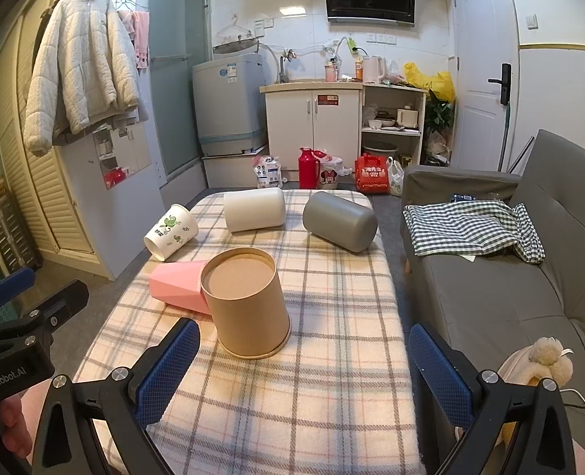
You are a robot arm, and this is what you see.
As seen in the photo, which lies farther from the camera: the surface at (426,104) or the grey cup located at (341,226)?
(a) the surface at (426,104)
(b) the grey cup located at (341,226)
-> a
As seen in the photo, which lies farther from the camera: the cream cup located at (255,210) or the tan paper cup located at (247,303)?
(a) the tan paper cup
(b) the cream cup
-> b
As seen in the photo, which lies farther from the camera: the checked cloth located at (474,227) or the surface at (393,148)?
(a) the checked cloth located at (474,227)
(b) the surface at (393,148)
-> b
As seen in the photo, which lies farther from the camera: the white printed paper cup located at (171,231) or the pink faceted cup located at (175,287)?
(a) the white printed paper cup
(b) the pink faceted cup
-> a
